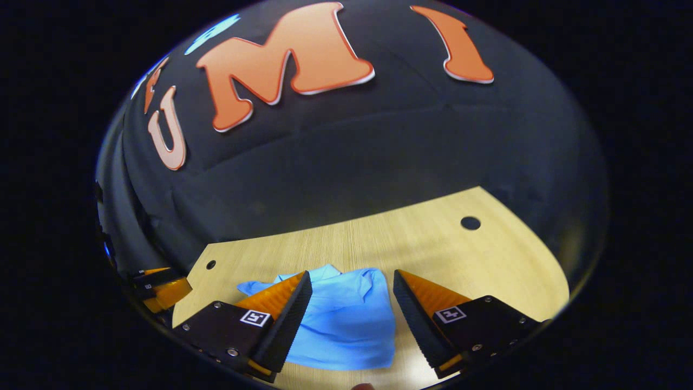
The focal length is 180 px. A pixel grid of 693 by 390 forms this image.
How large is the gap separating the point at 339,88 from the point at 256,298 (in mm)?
368

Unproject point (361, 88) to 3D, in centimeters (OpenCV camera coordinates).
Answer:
(2.7, -24.3, 26.9)

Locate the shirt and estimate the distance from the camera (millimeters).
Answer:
[346,319], 231 millimeters

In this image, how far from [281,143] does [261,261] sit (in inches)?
14.43

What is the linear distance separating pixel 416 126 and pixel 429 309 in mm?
369

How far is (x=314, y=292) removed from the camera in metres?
0.30

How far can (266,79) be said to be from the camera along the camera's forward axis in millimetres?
237

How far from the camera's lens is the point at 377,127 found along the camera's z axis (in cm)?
32.8

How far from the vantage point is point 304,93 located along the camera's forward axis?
0.27 meters

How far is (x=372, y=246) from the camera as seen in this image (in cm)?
39.6

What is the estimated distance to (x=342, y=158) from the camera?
37.5 cm

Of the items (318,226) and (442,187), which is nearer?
(442,187)

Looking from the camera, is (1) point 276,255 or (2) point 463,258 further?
(1) point 276,255

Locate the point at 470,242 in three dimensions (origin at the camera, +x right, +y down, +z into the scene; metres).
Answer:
(0.273, 0.110, 0.305)

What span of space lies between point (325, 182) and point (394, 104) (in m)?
0.26

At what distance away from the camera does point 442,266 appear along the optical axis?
0.935 ft

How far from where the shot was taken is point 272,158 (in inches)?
14.30

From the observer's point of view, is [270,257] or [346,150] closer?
[346,150]
